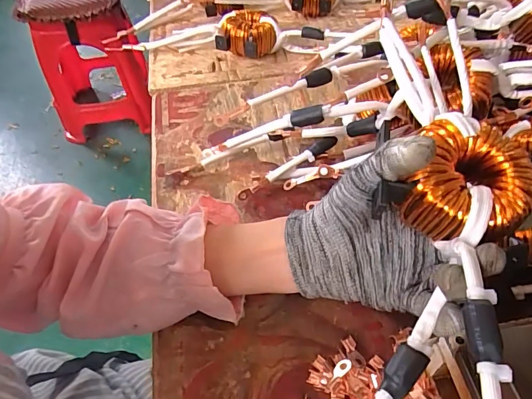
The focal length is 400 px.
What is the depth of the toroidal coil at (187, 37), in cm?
60.1
